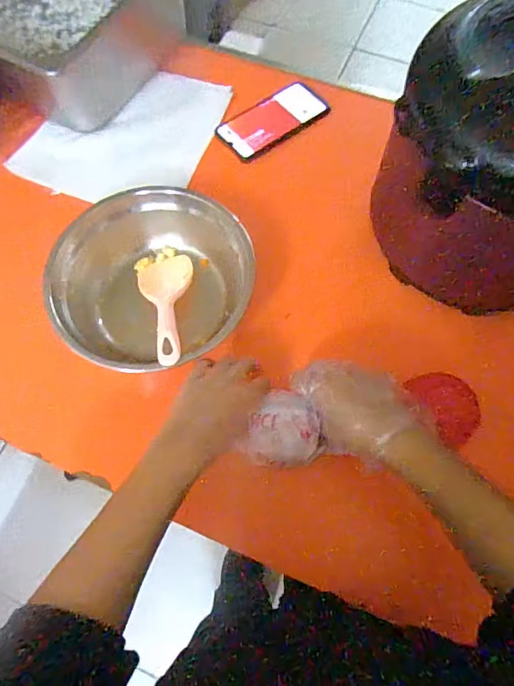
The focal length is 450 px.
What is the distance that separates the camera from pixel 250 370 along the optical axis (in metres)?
0.481

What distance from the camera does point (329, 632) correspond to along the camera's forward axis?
0.366 metres

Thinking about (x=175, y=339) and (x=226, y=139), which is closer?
(x=175, y=339)

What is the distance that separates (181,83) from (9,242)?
0.358 m

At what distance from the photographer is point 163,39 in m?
0.684

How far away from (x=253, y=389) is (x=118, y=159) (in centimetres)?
43.5

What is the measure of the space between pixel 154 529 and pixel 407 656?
0.714 ft

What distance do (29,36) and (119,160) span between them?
0.300 m

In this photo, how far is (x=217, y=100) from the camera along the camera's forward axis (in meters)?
0.693

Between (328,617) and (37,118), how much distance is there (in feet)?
2.412

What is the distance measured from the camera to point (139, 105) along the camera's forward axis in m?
0.668

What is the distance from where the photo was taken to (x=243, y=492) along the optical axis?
45.9 centimetres

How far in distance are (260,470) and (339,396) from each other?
0.112 metres

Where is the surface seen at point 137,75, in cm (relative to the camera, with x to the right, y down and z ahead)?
(-17.6, -39.5, 66.5)

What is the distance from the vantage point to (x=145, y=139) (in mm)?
687

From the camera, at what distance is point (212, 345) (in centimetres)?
49.0

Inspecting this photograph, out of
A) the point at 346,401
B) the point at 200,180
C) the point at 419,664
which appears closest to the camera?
the point at 419,664

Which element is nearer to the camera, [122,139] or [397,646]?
[397,646]

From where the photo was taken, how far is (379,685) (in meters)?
0.338

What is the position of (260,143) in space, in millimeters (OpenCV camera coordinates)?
(5, -293, 661)

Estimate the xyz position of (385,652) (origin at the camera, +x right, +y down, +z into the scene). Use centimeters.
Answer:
(10.0, 24.0, 34.9)

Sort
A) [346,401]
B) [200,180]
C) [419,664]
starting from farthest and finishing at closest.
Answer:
[200,180] > [346,401] > [419,664]

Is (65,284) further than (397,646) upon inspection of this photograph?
Yes
